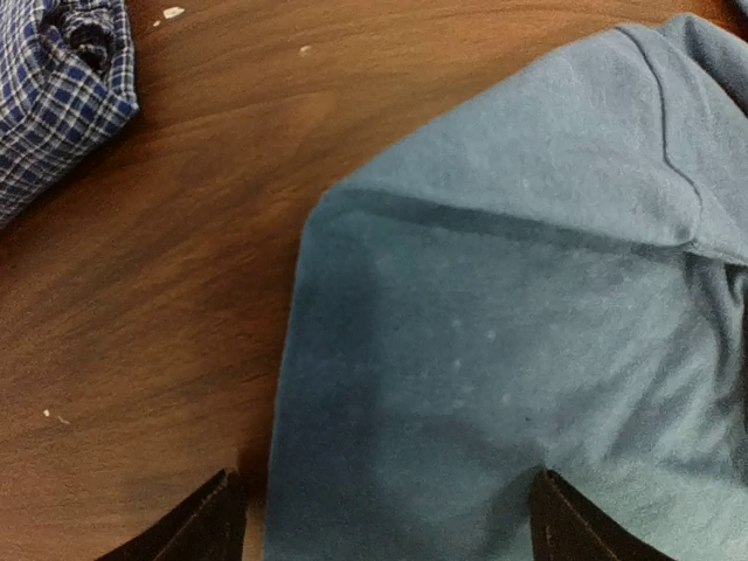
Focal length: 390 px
**Question:** What is the full left/right, up/down, forward/back move of the jaws toward the cloth at [68, 98]?
**Answer:** 0.085 meters left, 0.104 meters up, 0.023 meters forward

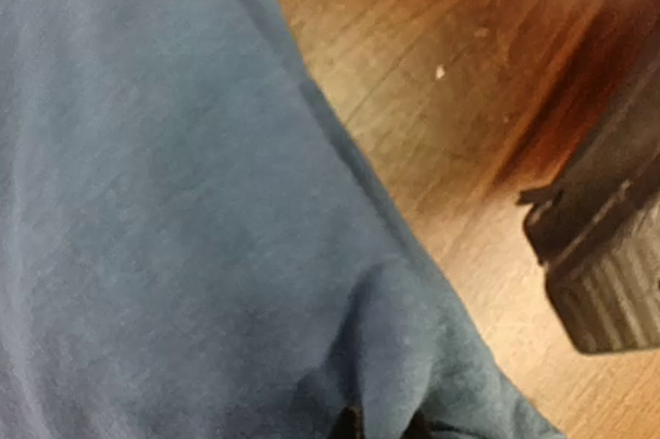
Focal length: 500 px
**Question:** What is the full left/right, up/down, forward/back move of the jaws toward the cloth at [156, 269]?
**Answer:** 0.053 meters left, 0.020 meters up, 0.026 meters forward

